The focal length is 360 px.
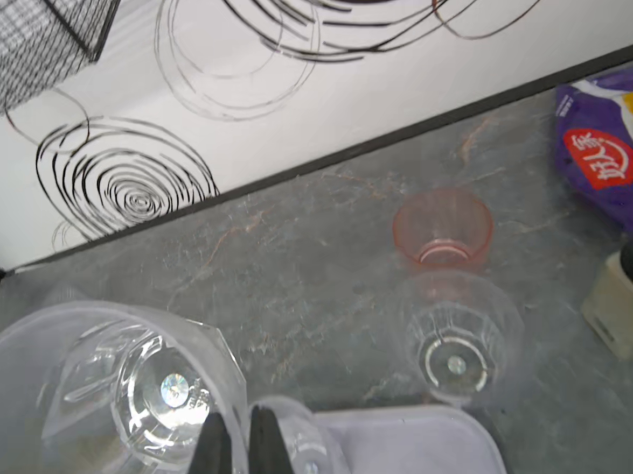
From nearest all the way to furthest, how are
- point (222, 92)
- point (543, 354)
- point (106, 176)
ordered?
point (543, 354) < point (222, 92) < point (106, 176)

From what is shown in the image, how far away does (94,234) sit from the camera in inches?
25.38

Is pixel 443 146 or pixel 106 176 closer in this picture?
pixel 443 146

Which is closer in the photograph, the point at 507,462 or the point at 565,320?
the point at 507,462

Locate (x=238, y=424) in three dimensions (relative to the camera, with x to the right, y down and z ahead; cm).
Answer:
(-2.0, 4.3, 8.8)

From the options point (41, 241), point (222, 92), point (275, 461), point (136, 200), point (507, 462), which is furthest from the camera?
point (41, 241)

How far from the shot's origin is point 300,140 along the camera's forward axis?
1.752ft

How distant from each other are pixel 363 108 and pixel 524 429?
0.362 m

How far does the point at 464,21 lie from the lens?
1.433 feet

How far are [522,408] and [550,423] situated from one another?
17 mm

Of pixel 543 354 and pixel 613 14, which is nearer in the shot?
pixel 543 354

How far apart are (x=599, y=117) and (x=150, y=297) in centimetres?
55.2

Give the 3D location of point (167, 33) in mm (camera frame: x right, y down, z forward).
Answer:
(-177, -227, 394)

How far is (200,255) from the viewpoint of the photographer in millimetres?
508

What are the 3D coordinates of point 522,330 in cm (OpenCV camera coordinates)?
(16.5, 7.2, 35.3)

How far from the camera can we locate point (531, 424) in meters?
0.319

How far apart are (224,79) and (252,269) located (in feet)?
0.772

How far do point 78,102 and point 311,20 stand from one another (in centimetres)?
33.0

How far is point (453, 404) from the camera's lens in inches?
13.30

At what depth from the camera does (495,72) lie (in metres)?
0.490

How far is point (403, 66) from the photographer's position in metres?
0.468

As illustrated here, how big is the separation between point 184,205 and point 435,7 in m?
0.445

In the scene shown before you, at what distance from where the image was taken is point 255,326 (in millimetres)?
426
